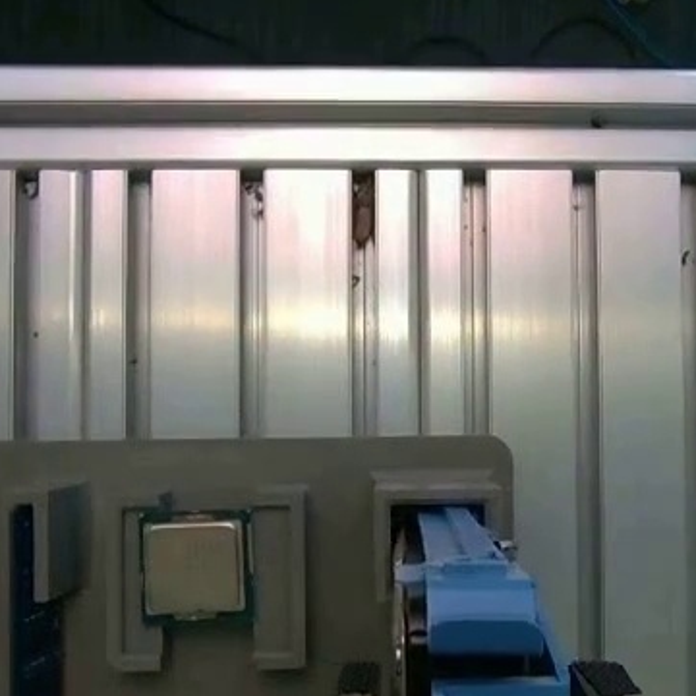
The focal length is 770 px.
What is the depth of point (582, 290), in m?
0.280
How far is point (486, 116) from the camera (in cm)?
28.3
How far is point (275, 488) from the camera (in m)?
0.257
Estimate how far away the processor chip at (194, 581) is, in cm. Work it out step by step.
Actual span ≈ 3.3 cm
Edge pixels: (194, 517), (194, 619)
Span in the image = 619 - 517 = 102 px
Depth = focal length · actual span / span in the image = 770 · 3.3 / 102 = 24.9 cm
